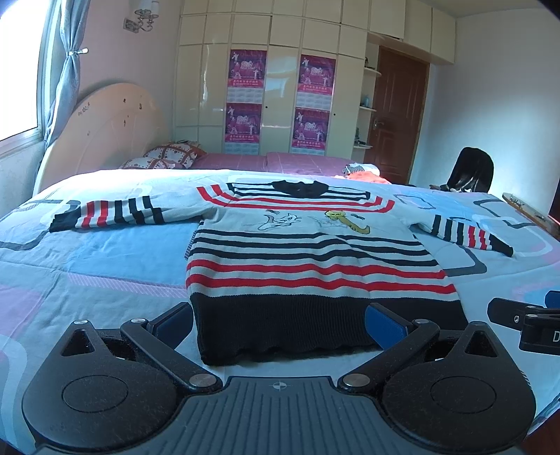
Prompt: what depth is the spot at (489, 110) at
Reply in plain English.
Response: The camera is 2031 millimetres from the spot at (489, 110).

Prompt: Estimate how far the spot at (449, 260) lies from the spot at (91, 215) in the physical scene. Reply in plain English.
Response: Around 766 millimetres.

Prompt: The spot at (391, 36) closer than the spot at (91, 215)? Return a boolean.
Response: false

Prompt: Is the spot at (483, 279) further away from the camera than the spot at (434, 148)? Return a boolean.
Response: false

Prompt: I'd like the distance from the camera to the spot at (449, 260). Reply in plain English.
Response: It's 455 millimetres away.

